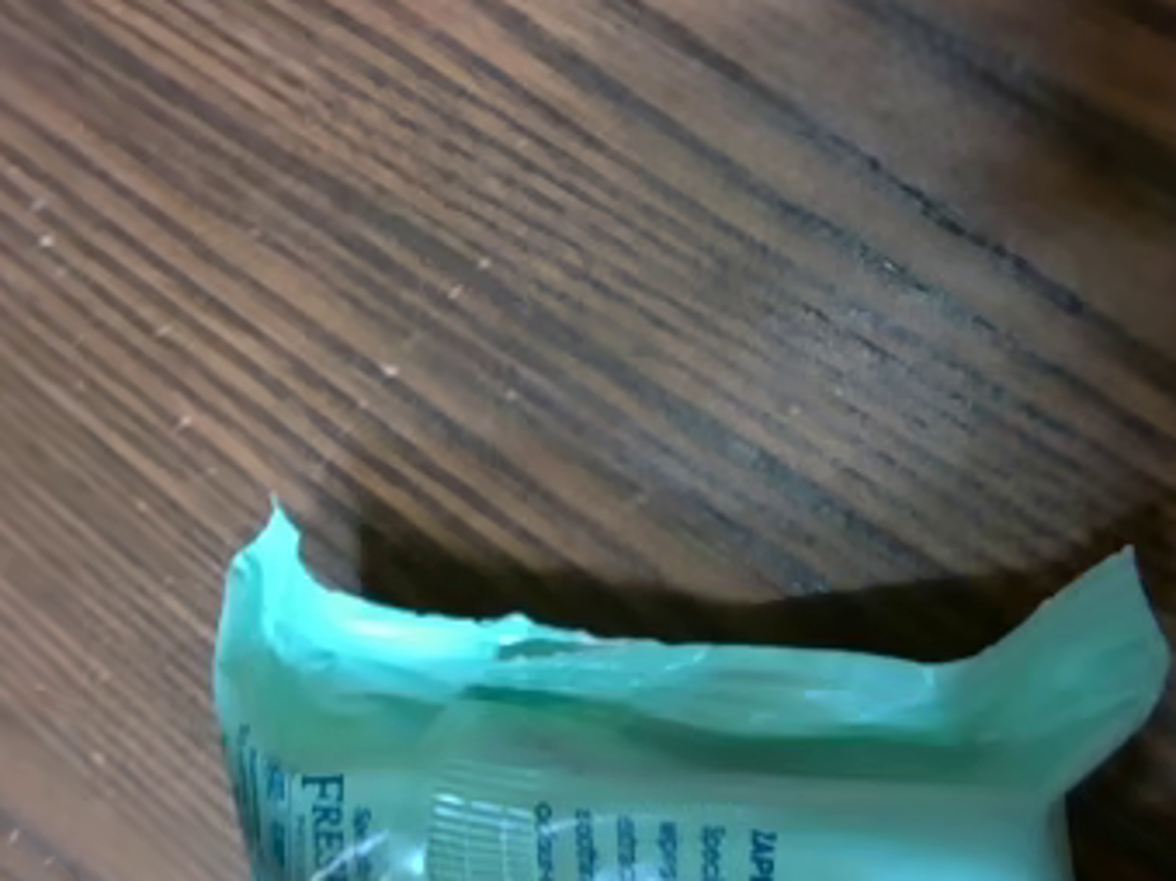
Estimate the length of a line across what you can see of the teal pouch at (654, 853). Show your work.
Actual span: about 6.7 cm
Edge pixels: (243, 835), (1071, 872)
Span in pixels = sqrt((1071 - 243)^2 + (872 - 835)^2) = 829 px
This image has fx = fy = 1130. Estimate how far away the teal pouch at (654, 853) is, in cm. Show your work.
Distance from the camera = focal length * actual span / span in pixels = 1130 * 6.7 / 829 = 9.1 cm
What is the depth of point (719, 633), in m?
0.10
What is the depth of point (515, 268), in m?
0.10
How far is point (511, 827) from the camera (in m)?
0.09
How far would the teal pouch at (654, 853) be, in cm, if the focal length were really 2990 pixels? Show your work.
Distance from the camera = focal length * actual span / span in pixels = 2990 * 6.7 / 829 = 24.2 cm
